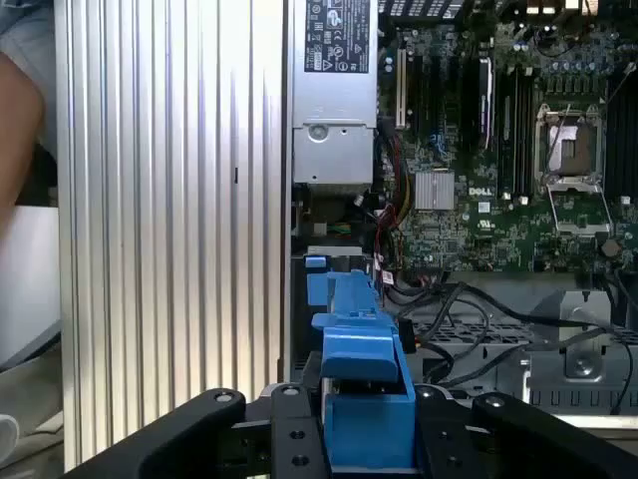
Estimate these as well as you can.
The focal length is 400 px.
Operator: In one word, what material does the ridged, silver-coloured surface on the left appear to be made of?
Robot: Metal
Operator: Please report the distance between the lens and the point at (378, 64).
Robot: 17.3in
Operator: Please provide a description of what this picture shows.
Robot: A gripper with dark jaws holds a blue plastic part over an open computer containing a green circuit board and black cables, beside a ridged, silver-coloured metallic surface.
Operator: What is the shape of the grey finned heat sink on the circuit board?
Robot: Roughly square
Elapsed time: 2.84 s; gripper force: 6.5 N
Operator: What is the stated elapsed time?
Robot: 2.84 s
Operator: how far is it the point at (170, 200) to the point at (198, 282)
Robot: 4.1in
